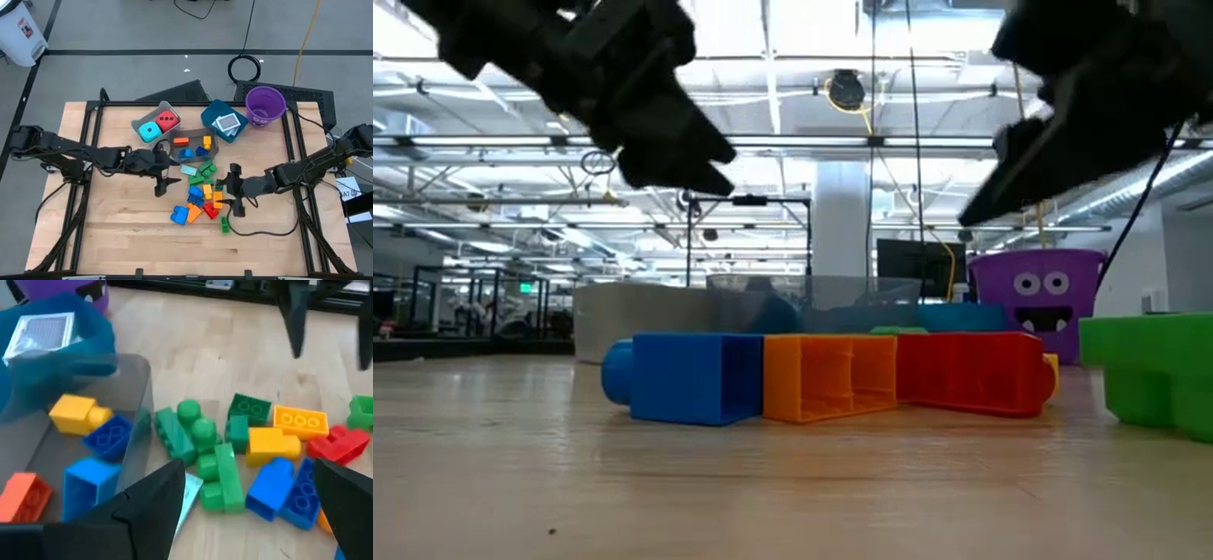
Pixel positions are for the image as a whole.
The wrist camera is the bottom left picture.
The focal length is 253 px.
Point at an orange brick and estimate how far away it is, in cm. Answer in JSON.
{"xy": [20, 495], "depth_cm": 21.1}
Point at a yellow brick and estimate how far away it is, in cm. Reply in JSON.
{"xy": [78, 412], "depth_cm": 27.1}
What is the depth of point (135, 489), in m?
0.076
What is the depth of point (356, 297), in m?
0.522
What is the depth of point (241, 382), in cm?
36.4
